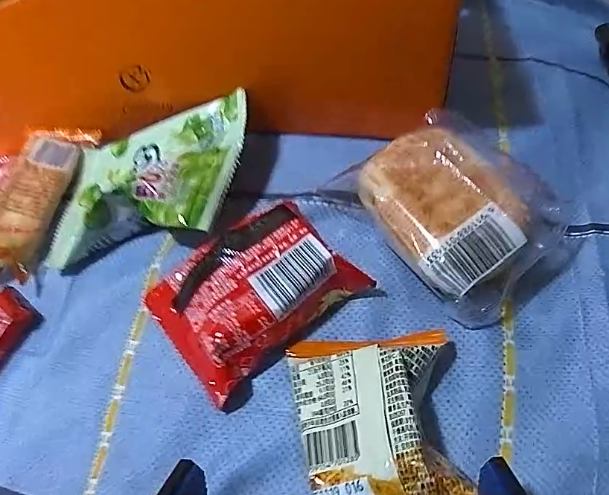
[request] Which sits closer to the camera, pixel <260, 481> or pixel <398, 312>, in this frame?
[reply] Pixel <260, 481>
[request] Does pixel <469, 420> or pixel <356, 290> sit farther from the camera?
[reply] Pixel <356, 290>
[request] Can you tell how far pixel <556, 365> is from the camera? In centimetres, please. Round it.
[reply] Approximately 16 centimeters
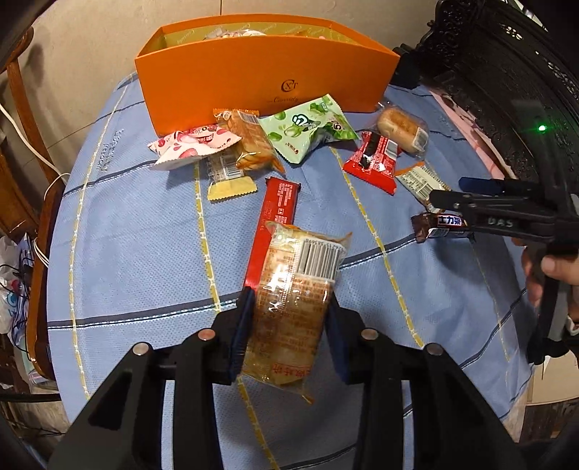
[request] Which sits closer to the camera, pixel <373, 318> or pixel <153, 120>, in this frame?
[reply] Pixel <373, 318>
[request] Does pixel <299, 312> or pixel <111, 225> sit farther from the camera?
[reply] Pixel <111, 225>
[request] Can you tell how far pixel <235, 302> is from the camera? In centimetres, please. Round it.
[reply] Approximately 16 centimeters
